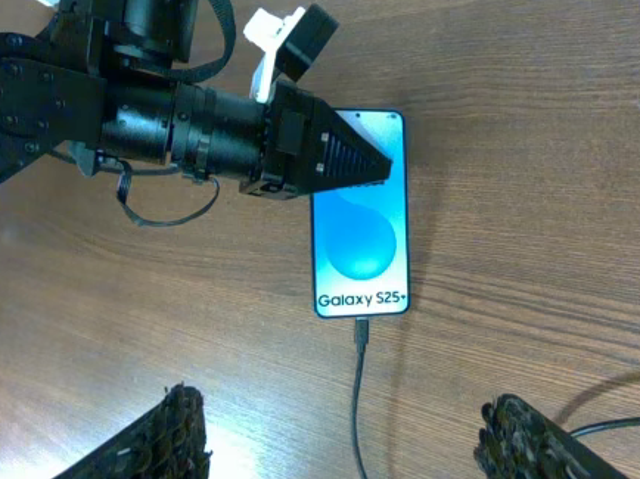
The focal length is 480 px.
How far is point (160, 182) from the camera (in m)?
0.58
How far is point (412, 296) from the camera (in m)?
0.38
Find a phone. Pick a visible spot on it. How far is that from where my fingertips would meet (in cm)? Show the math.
Where the fingertips would meet: at (350, 414), depth ≈ 9.5 cm
Phone: at (360, 212), depth ≈ 35.3 cm
Ahead = object depth - fingertip depth = 35.3 - 9.5 = 25.8 cm
Right of the fingertips ≈ 0.7 cm
Down from the fingertips ≈ -5.4 cm
Distance = sqrt(ahead^2 + right^2 + down^2) = sqrt(25.8^2 + 0.7^2 + (-5.4)^2) = 26.4 cm
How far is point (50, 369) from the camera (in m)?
0.61
